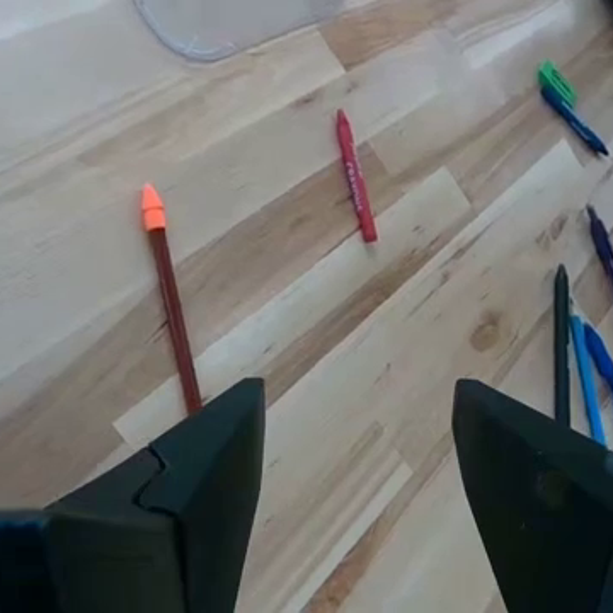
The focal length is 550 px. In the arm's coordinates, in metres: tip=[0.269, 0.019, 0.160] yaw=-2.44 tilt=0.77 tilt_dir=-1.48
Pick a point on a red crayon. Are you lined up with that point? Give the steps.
Red crayon: pixel (355, 176)
Where the gripper would land if lowered vertically: (159, 438)
Gap right in the image ~ 0.109 m
Gap up in the image ~ 0.161 m
Image right, in the arm's axes = (cos(yaw), sin(yaw)) = (cos(-2.44), sin(-2.44)) = (-0.764, -0.645)
Image up, in the arm's axes = (-sin(yaw), cos(yaw)) = (0.645, -0.764)
Move = gap right * image right + gap up * image up = 0.109 * (-0.764, -0.645) + 0.161 * (0.645, -0.764) = (0.021, -0.193) m
New position = tip + move = (0.269, 0.019) + (0.021, -0.193) = (0.290, -0.174) m
Length of the move = sqrt(0.021**2 + (-0.193)**2) = 0.194 m
Lined up (within 0.02 m)? 0.194 >= 0.02, so no
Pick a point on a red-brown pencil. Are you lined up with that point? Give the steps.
Red-brown pencil: pixel (171, 307)
Where the gripper would land if lowered vertically: (159, 438)
Gap right in the image ~ 0.001 m
Gap up in the image ~ 0.063 m
Image right, in the arm's axes = (cos(yaw), sin(yaw)) = (cos(-2.44), sin(-2.44)) = (-0.764, -0.645)
Image up, in the arm's axes = (-sin(yaw), cos(yaw)) = (0.645, -0.764)
Move = gap right * image right + gap up * image up = 0.001 * (-0.764, -0.645) + 0.063 * (0.645, -0.764) = (0.040, -0.049) m
New position = tip + move = (0.269, 0.019) + (0.040, -0.049) = (0.309, -0.030) m
Length of the move = sqrt(0.040**2 + (-0.049)**2) = 0.063 m
Lined up (within 0.02 m)? 0.063 >= 0.02, so no
